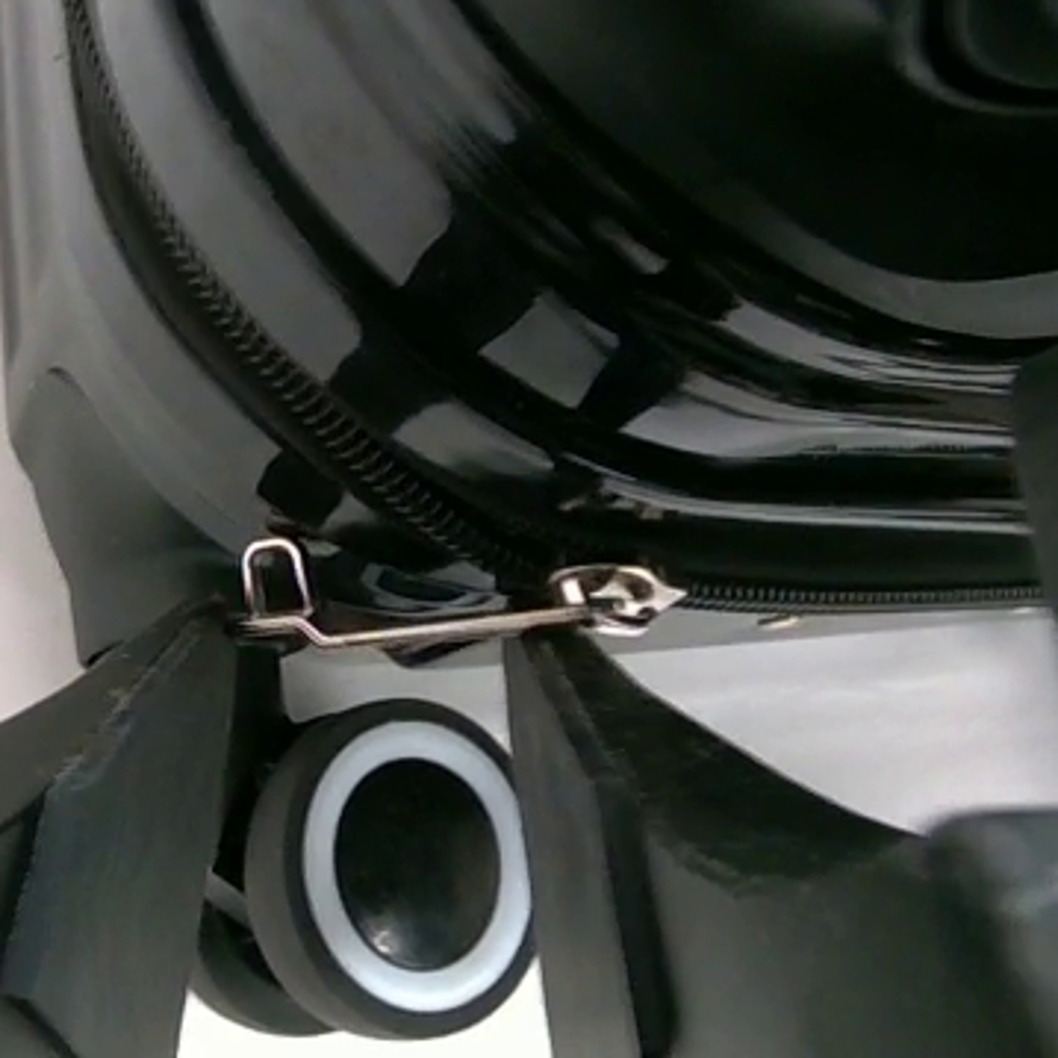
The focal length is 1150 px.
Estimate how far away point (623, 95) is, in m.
0.094
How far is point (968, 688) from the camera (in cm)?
32.0
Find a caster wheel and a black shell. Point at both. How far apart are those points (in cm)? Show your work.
Caster wheel: pixel (408, 870), depth ≈ 18.6 cm
Black shell: pixel (638, 122), depth ≈ 9.5 cm
Gap in the image plane ≈ 9.5 cm
Depth gap = 18.6 - 9.5 = 9.1 cm
Straight-line distance = √(gap in the image plane² + depth gap²) = √(9.5² + 9.1²) = 13.2 cm
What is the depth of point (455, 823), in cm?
19.3
